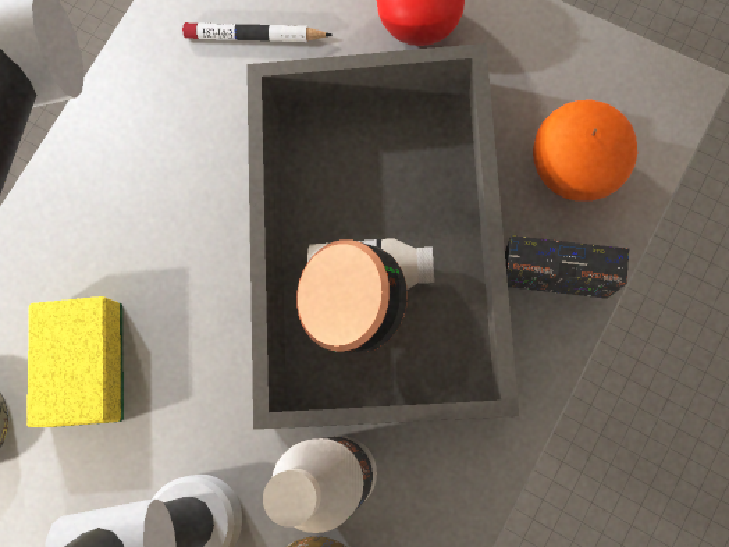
**Question:** If I drew a straight line from the spot at (445, 267) to the sponge near (75, 362), how long would it be? [inches] Use a full sentence.
**Answer:** The actual distance between the spot at (445, 267) and the sponge near (75, 362) is close to 12.7 in.

**Question:** What depth would a depth sensor at the camera report for the spot at (445, 267)? [inches] Use a full sentence.
**Answer:** The scene depth at the spot at (445, 267) is 27.0 in.

**Question:** Nearer to camera: the spot at (725, 269), or the sponge near (75, 362)? Use a full sentence.
**Answer:** Comparing the spot at (725, 269) with the sponge near (75, 362), the nearer to the camera is the sponge near (75, 362).

**Question:** From where this photo was taken, how far away is the marker near (251, 32)? [inches] Use a full sentence.
**Answer:** The marker near (251, 32) has a depth from the camera of 28.9 in.

**Question:** Find the depth of the spot at (329, 536). [inches] Use a full sentence.
**Answer:** From the viewpoint of this photo, the spot at (329, 536) is 25.9 in away.

**Question:** Quick one: depth of the spot at (447, 357)? [inches] Use a full sentence.
**Answer:** The estimated depth of the spot at (447, 357) from the camera is 26.5 in.

**Question:** Estimate depth: the spot at (551, 155). [inches] Use a full sentence.
**Answer:** In camera coordinates, the spot at (551, 155) has a depth of 24.9 in.

